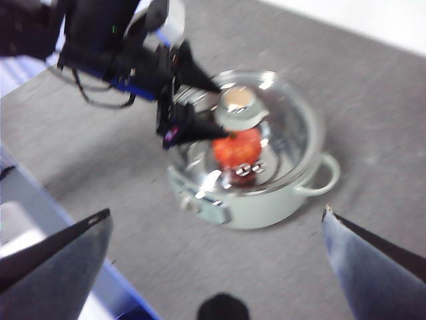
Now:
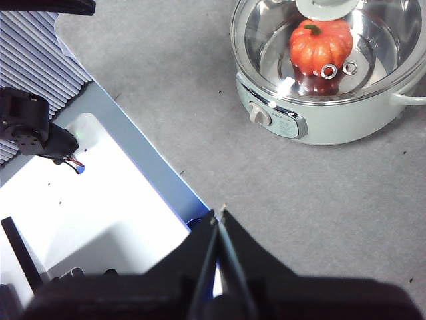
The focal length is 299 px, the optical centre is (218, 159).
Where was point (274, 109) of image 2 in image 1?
[202, 198]
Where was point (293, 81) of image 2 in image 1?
[217, 174]
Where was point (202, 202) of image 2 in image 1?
[132, 294]
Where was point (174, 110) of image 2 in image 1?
[106, 199]
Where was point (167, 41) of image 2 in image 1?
[102, 134]
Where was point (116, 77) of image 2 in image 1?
[46, 167]
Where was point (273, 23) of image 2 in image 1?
hidden
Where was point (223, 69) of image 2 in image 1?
[156, 160]
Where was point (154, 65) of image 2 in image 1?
[88, 156]
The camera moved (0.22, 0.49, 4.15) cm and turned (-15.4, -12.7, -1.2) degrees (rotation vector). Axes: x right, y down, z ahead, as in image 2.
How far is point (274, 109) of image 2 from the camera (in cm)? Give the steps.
In image 1: (202, 198)
Lens distortion: small
Corrected for the turn = (202, 198) rotated by (15.4, 12.7, 1.2) degrees = (269, 117)
Parallax in y = 117 - 109 = 8 px, too small to triangulate
Estimated depth ~ 36.0 cm
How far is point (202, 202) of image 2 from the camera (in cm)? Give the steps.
In image 1: (132, 294)
Lens distortion: small
Corrected for the turn = (132, 294) rotated by (15.4, 12.7, 1.2) degrees = (203, 202)
Parallax in x = 203 - 202 = 1 px, too small to triangulate
Estimated depth ~ 47.0 cm
